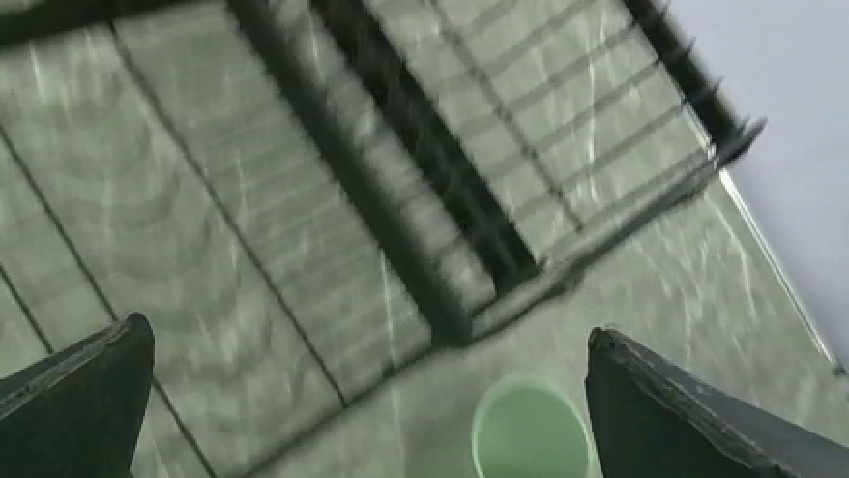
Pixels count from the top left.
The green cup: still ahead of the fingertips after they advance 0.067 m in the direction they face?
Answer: Yep
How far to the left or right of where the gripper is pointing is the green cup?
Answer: Right 0.073 m
